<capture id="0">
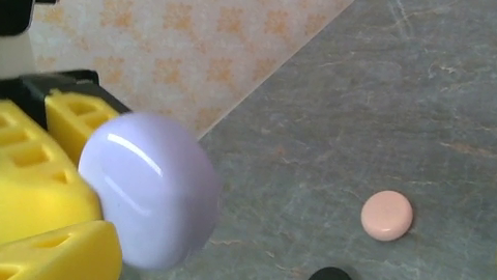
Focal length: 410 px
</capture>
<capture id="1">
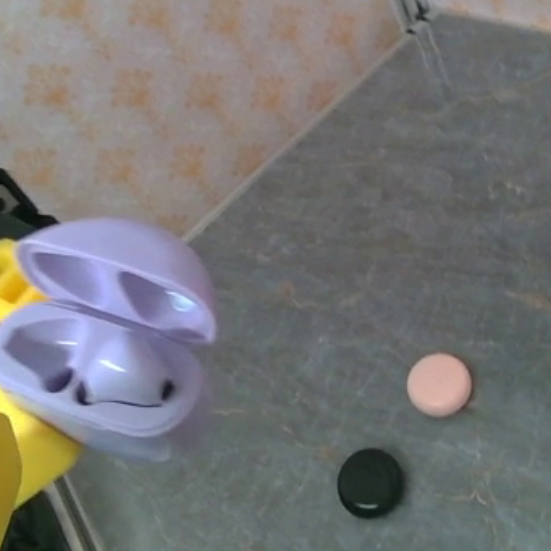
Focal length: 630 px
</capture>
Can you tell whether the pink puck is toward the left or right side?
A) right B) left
A
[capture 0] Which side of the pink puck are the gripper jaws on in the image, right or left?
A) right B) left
B
